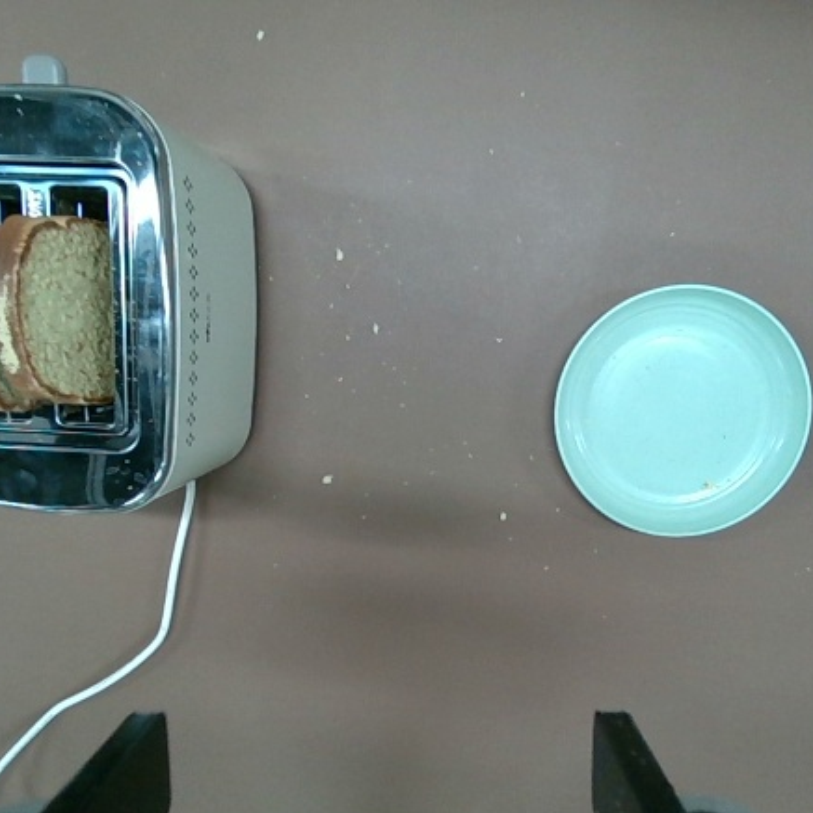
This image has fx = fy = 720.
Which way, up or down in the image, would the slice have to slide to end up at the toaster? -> Up.
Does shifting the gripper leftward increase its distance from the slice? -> No.
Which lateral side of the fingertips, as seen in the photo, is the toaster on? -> Left.
